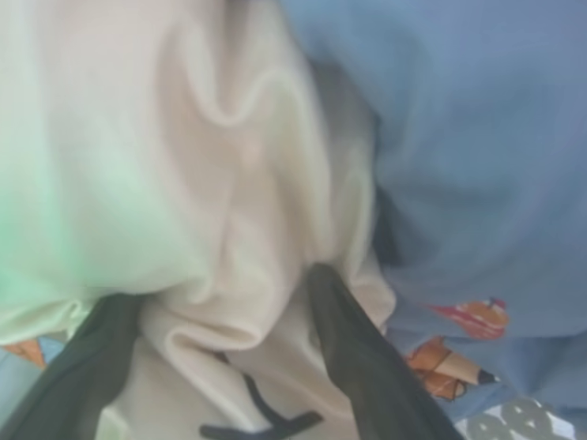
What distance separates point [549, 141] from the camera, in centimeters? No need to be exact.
Somewhere near 7 centimeters.
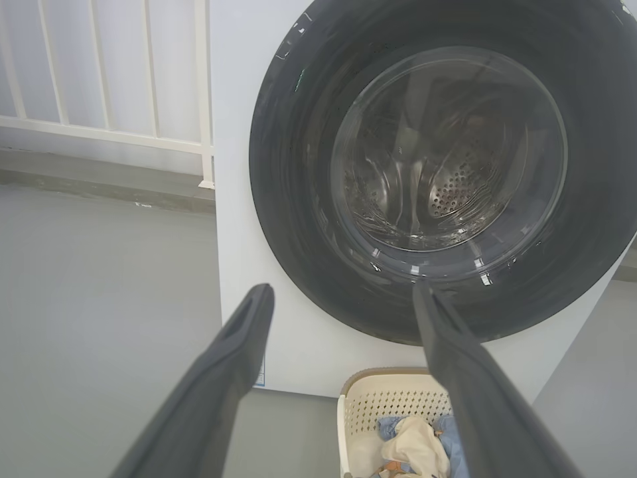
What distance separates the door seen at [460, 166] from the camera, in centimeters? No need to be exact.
Somewhere near 44 centimeters.
